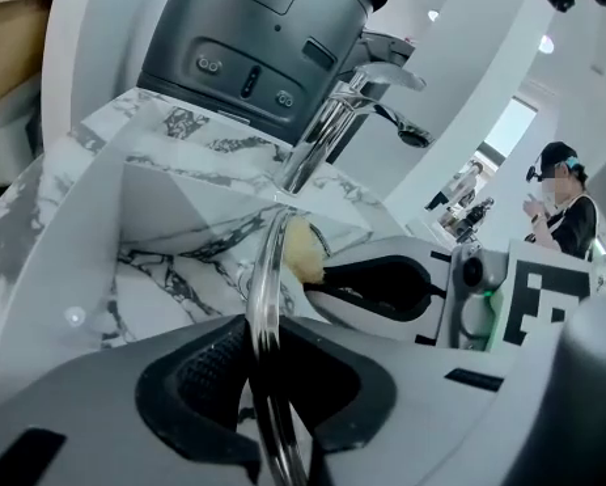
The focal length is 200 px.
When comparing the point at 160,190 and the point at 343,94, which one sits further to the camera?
the point at 343,94

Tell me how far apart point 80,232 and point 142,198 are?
0.351 feet

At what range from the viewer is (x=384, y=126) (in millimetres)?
522

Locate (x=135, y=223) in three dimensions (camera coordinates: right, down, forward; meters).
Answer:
(-0.187, -0.018, 0.172)

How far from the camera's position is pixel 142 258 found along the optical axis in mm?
202

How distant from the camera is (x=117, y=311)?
0.492 ft

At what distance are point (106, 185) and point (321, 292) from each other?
178mm

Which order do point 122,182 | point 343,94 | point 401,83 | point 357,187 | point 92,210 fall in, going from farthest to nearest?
point 357,187, point 343,94, point 401,83, point 122,182, point 92,210

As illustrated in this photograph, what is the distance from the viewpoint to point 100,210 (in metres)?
0.09

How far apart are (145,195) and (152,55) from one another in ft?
1.63

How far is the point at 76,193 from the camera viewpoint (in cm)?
5.2

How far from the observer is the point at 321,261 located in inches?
6.27

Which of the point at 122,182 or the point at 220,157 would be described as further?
the point at 220,157

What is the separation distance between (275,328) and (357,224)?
28.0 cm

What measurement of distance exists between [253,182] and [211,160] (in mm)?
58

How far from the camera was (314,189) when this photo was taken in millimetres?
329

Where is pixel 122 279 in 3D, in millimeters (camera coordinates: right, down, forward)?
(-207, 50, 171)

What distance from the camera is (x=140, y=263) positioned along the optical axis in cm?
19.8

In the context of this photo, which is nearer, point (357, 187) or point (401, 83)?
point (401, 83)

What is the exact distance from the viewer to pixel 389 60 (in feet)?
2.02

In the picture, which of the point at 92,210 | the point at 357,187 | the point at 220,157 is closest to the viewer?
the point at 92,210

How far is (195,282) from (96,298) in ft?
0.42

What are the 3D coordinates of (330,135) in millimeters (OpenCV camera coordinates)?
(37, -126, 218)
